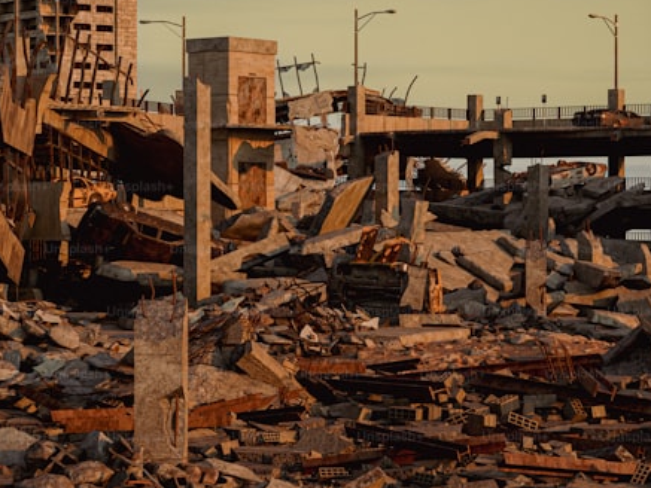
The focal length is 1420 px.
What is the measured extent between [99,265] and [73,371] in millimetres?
12621

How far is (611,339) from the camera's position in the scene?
26.1 m

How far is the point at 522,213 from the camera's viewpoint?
4221cm

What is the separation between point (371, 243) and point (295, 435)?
12.8 m

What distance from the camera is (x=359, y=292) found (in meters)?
28.6

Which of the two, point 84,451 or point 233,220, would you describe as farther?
point 233,220

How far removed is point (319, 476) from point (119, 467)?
224cm

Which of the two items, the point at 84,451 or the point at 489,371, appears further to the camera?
the point at 489,371

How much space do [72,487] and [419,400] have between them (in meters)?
6.97

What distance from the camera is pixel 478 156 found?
61856mm

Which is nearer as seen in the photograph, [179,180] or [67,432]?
[67,432]

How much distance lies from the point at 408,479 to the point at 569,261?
1784 centimetres

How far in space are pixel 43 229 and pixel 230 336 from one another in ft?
48.3

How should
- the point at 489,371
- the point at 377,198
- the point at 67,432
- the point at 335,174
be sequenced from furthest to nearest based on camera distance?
the point at 335,174
the point at 377,198
the point at 489,371
the point at 67,432

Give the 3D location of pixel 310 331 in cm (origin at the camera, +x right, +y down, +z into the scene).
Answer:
(-25, 152, 2504)

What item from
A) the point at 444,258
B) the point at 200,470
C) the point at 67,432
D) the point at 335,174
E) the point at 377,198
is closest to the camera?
the point at 200,470

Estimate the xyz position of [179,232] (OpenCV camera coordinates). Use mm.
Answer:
(-3541, -277, 35122)

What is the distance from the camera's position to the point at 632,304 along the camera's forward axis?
96.6 ft

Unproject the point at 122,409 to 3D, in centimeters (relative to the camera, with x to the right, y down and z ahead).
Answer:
(-254, 209, 1831)

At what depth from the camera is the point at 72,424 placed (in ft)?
59.4

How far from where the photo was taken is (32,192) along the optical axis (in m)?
35.3

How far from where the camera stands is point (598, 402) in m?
19.2

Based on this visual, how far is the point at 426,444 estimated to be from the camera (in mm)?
16622
